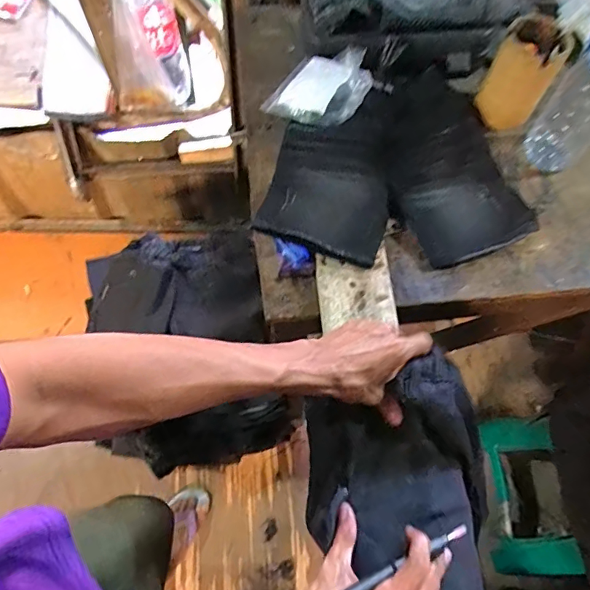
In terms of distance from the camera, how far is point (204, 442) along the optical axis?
3.278 ft

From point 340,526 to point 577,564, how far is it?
0.85 m

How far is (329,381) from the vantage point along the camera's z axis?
46.1 centimetres

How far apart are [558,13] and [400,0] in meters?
0.38

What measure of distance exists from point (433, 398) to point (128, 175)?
1168 millimetres

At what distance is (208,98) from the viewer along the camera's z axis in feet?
4.12

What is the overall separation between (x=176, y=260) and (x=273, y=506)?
76.6cm

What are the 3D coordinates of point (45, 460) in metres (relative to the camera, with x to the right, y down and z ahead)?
(-0.708, 0.470, 1.352)

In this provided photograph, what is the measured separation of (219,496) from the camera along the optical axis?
52.84 inches

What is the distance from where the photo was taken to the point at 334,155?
71.6 cm

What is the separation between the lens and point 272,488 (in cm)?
136.3

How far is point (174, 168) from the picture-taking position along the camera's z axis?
54.02 inches

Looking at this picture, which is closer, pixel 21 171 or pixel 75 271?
pixel 21 171

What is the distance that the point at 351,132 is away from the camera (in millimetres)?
733

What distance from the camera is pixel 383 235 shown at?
68.4 centimetres

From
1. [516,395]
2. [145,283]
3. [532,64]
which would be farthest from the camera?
[516,395]

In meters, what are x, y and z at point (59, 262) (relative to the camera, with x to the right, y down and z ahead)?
(-0.829, -0.116, 1.679)

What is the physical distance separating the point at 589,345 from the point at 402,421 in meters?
1.22

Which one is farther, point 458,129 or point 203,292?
point 203,292

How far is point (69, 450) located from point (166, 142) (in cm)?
92.7

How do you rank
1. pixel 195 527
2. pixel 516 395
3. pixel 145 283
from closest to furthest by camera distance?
pixel 145 283 → pixel 195 527 → pixel 516 395

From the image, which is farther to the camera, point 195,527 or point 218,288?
point 195,527

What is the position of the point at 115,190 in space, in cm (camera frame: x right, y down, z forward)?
(-54.5, -31.9, 145.0)
